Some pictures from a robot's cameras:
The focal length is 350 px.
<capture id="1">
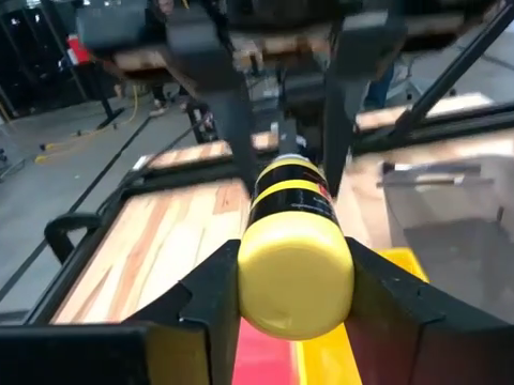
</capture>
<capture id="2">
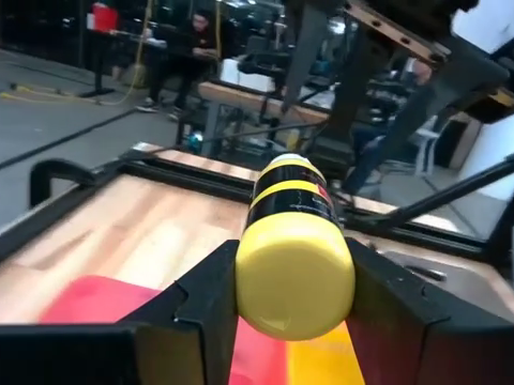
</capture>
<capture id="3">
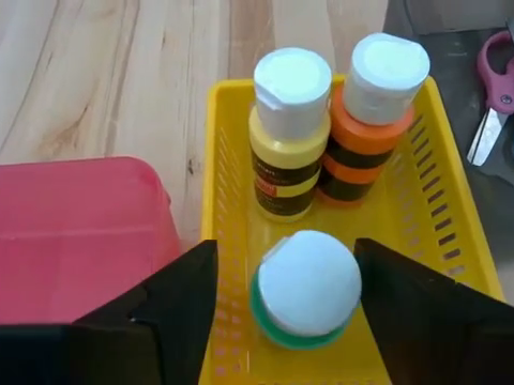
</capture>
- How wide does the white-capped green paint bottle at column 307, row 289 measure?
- It's about 1.0 in across.
